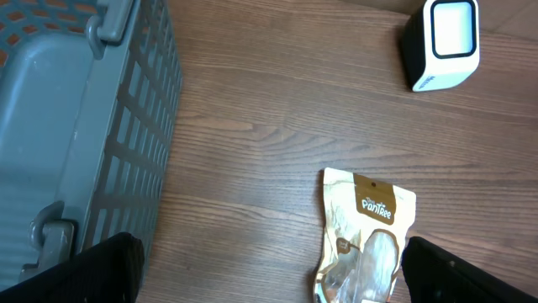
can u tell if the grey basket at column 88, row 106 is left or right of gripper Left
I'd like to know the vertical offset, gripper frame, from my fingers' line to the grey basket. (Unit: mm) Up by 28 mm
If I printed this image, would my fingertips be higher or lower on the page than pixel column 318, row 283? Higher
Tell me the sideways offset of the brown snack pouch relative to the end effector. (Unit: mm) Right by 138 mm
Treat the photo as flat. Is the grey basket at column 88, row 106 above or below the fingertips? Above
